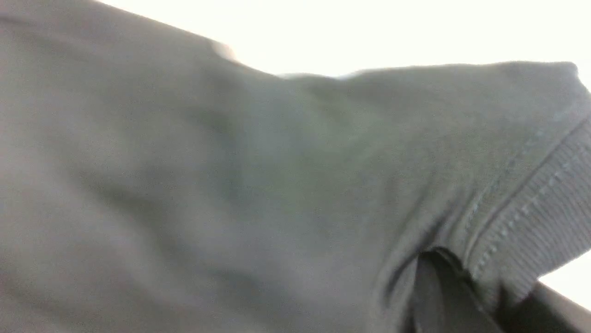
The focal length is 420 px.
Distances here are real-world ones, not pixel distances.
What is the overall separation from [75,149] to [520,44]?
0.885 feet

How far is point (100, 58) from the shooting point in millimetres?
251

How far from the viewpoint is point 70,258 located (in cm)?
24.3

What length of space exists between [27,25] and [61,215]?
0.12 meters

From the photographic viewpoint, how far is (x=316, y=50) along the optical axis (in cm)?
25.1

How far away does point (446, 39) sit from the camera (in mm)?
250

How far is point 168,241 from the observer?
0.801ft

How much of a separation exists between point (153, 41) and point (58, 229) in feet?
0.40

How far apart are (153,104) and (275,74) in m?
0.07

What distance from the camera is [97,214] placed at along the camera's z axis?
0.24 metres

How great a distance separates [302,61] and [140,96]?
0.10 metres

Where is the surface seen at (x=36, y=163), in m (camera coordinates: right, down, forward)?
(-0.156, -0.006, 0.245)

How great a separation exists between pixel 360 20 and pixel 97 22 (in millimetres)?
156

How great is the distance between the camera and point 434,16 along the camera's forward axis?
0.25 metres

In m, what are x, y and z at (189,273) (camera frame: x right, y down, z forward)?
(-0.067, 0.058, 0.244)

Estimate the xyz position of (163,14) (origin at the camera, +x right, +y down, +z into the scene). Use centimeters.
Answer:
(-8.2, -9.4, 24.7)

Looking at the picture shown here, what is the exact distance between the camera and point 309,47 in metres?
0.25

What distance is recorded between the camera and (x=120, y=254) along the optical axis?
0.800ft
